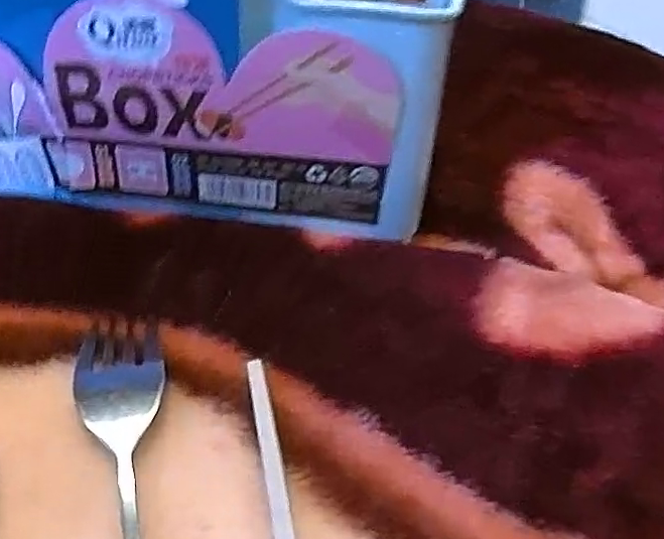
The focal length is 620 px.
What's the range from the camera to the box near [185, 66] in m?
Somewhere near 0.177 m.

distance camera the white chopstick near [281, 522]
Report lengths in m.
The camera is 0.128 m from the white chopstick near [281, 522].

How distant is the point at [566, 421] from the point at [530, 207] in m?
Looks like 0.117 m.

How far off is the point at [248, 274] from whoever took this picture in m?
About 0.190 m.

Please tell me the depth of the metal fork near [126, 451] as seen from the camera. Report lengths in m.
0.135 m from the camera.

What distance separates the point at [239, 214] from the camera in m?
Around 0.213 m.

